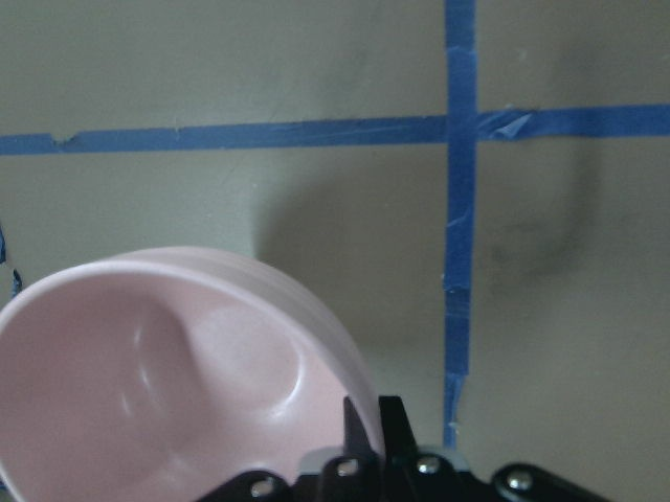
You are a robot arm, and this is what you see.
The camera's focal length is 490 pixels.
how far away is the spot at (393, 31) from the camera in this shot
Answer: Relative to the camera, the spot at (393, 31) sits at a depth of 0.170 meters.
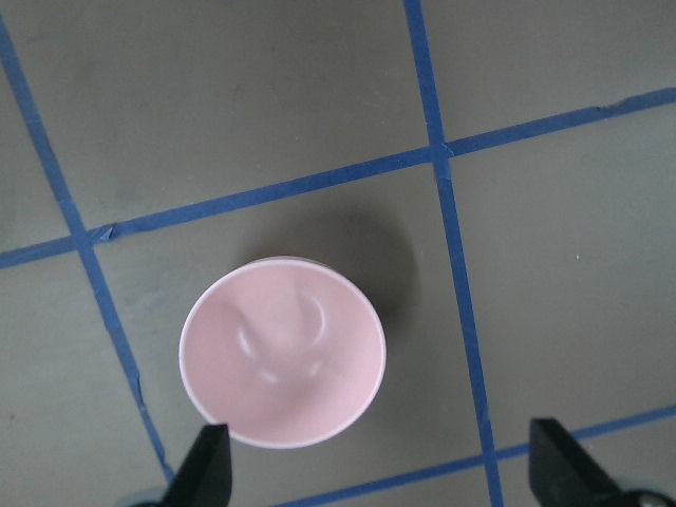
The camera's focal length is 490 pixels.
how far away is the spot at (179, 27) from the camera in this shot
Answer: Relative to the camera, the spot at (179, 27) sits at a depth of 0.283 meters.
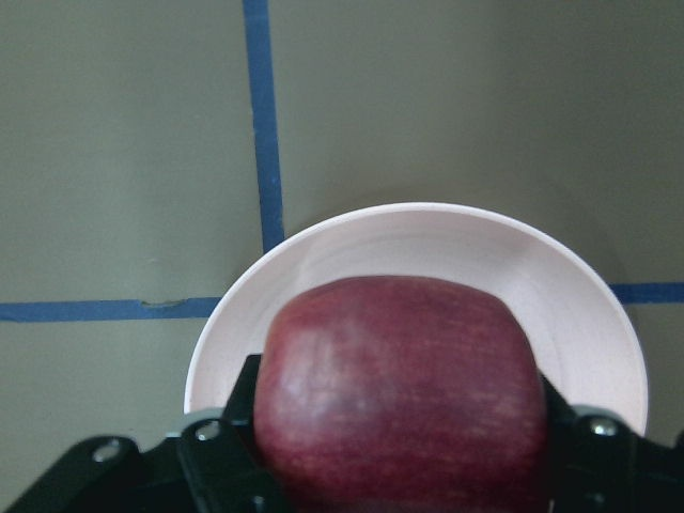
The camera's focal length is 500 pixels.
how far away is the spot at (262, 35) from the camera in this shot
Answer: Relative to the camera, the spot at (262, 35) sits at a depth of 0.201 meters.
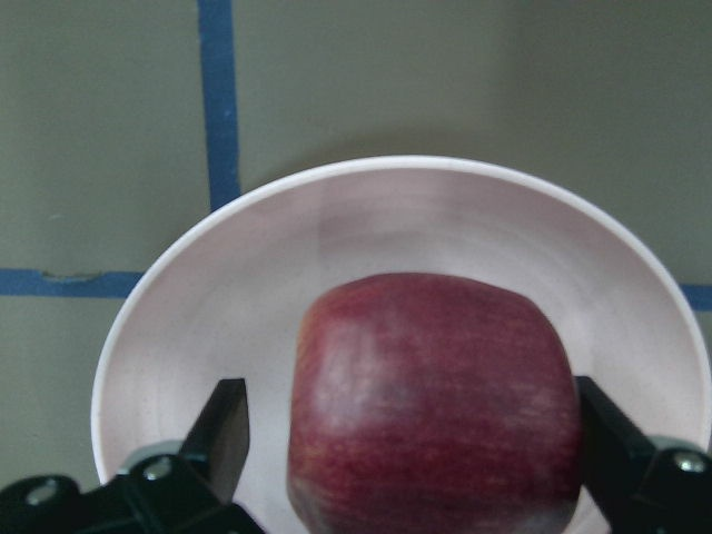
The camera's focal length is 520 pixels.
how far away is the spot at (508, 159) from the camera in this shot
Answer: Relative to the camera, the spot at (508, 159) sits at a depth of 0.161 meters.
